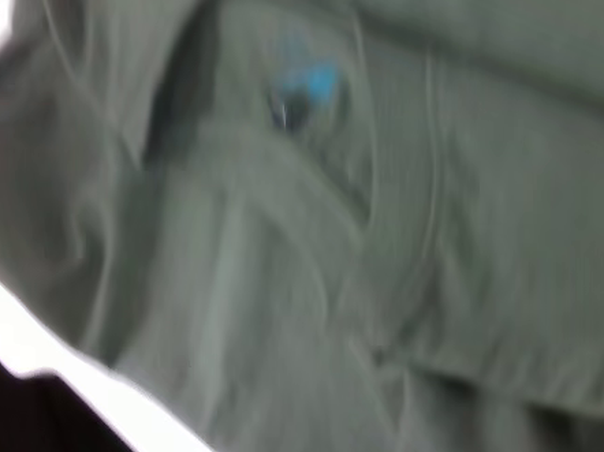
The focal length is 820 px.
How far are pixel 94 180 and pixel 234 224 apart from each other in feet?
0.37

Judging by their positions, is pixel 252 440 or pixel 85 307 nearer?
pixel 252 440

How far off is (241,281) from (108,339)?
0.10 metres

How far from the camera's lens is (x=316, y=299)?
1.061 feet

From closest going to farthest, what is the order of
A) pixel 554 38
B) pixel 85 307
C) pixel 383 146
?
pixel 554 38 < pixel 383 146 < pixel 85 307

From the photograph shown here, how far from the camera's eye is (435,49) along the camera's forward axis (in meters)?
0.28

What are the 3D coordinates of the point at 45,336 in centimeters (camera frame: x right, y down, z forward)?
(-14.4, 6.3, 48.0)

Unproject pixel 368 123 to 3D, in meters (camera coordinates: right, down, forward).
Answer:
(0.024, -0.038, 0.303)

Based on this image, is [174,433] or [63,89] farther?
[63,89]

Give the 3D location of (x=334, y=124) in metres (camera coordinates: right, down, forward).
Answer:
(0.012, -0.039, 0.317)

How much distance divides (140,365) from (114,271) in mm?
48

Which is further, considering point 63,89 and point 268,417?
point 63,89

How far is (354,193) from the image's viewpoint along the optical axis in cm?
30.6

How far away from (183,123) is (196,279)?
73 millimetres

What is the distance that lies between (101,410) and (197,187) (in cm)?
14.0

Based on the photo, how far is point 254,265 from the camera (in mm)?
348

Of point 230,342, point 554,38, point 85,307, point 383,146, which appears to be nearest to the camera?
point 554,38

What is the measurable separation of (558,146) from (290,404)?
0.15 meters

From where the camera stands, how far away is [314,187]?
12.60 inches

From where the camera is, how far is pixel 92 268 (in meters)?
0.43

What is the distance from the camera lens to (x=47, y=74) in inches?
19.06

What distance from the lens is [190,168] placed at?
0.38 m

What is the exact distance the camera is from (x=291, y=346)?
0.33m
